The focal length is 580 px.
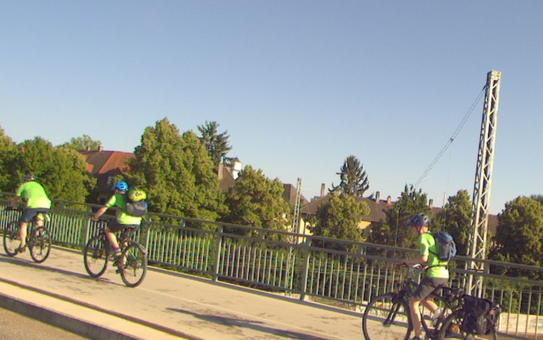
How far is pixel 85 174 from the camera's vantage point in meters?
78.1

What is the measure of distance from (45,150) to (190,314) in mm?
61677

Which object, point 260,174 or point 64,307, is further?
point 260,174

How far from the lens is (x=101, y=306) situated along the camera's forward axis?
8.18 metres

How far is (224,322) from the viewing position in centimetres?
784

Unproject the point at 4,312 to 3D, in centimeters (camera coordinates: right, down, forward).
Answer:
(-333, 177, 809)

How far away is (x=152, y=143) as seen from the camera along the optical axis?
246ft

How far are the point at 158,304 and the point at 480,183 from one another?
13.7 metres

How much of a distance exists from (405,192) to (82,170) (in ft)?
130

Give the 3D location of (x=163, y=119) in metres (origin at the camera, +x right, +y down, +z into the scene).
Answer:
(-12.78, -5.77, 77.59)

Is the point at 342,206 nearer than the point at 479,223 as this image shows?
No

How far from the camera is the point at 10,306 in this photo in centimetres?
827

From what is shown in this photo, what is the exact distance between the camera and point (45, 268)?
465 inches

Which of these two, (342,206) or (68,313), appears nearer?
(68,313)

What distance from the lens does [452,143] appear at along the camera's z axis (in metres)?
23.0

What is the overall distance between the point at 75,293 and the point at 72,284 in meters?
1.07

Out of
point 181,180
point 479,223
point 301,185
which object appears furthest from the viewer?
point 181,180

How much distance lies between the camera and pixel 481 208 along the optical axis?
19275mm

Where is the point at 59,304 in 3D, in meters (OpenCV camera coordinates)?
(-2.70, 1.70, 8.17)

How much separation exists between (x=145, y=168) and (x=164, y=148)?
3410 millimetres

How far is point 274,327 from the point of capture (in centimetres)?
782

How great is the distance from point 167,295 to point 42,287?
177 centimetres

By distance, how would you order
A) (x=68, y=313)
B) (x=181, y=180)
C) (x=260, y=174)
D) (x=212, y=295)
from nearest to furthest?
(x=68, y=313) → (x=212, y=295) → (x=181, y=180) → (x=260, y=174)
